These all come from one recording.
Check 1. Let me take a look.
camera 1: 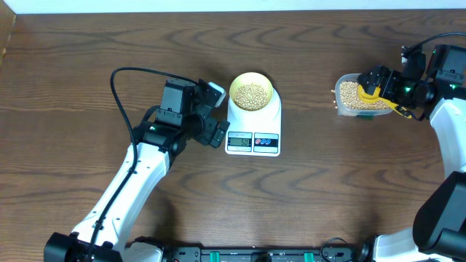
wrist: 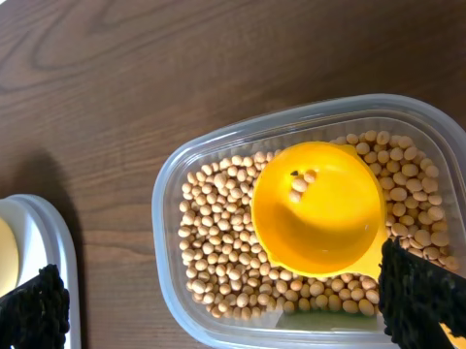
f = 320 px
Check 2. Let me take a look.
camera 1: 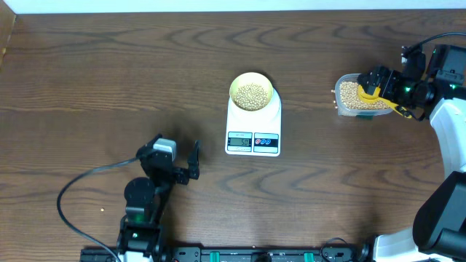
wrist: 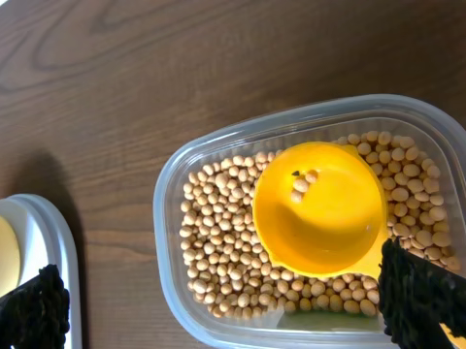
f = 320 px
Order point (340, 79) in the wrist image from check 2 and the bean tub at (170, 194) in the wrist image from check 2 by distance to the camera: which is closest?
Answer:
bean tub at (170, 194) in the wrist image from check 2
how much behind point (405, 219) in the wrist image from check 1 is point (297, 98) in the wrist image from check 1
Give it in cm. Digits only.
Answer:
7
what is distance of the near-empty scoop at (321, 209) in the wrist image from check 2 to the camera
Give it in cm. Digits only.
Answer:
18
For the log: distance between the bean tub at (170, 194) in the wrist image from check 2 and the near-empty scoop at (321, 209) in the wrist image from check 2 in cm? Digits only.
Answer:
9
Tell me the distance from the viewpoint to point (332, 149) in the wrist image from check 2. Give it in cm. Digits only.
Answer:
16
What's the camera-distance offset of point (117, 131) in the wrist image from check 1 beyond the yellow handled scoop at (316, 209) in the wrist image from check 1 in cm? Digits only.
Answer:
12
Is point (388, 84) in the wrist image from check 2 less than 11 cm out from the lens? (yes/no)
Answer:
No.
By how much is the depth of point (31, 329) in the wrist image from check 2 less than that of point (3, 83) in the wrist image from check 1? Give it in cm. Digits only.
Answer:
30
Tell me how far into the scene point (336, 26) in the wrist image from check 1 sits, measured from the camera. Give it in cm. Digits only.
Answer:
23
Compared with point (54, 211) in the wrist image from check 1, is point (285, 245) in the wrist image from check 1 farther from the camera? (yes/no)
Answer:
No.
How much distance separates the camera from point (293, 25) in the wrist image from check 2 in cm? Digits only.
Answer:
24
